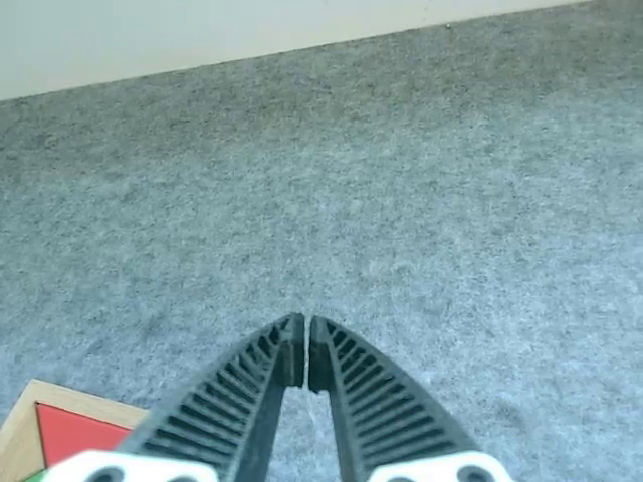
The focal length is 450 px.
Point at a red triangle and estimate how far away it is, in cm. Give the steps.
Position in the image: (67, 432)
Opposite edges: (40, 435), (111, 424)
Size in the image = sqrt((111 - 40)**2 + (435 - 424)**2) = 72 px
Real size ~ 3.4 cm
Depth = focal length * real size / size in the image = 450 * 3.4 / 72 = 21.2 cm
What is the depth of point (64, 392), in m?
0.218
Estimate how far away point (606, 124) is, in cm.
27.6
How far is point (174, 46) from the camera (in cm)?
36.2
